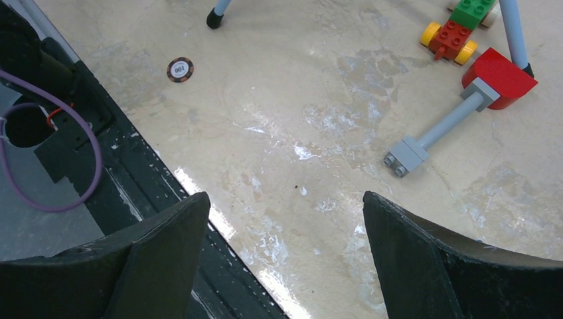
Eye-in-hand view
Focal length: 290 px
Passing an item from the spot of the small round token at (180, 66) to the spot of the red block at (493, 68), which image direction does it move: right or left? right
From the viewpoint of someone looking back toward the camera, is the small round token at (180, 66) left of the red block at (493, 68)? no
